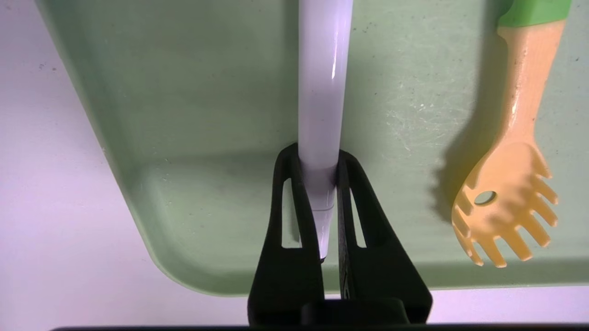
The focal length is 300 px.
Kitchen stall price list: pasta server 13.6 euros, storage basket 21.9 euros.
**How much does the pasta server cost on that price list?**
The pasta server costs 13.6 euros.

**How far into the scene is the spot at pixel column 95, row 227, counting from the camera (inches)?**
5.8in.

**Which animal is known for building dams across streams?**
The beaver

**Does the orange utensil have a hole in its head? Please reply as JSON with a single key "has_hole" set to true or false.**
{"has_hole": true}

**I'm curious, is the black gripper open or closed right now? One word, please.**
Closed

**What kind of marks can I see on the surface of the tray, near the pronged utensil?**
Light scratches and scuffs

